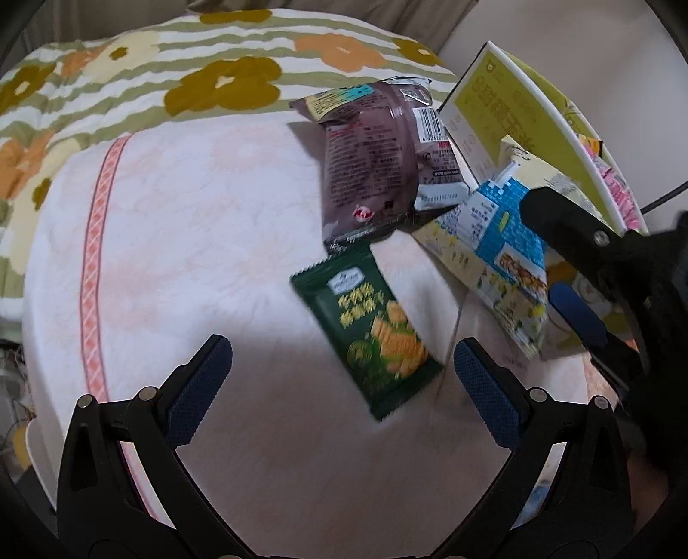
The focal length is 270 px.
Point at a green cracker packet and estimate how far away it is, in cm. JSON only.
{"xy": [370, 331], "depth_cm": 14.7}
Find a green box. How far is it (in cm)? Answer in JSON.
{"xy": [486, 112], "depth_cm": 20.7}
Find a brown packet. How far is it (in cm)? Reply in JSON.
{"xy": [374, 172], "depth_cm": 15.7}
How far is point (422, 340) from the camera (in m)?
0.16
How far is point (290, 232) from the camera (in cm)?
16.5
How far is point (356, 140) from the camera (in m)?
0.15
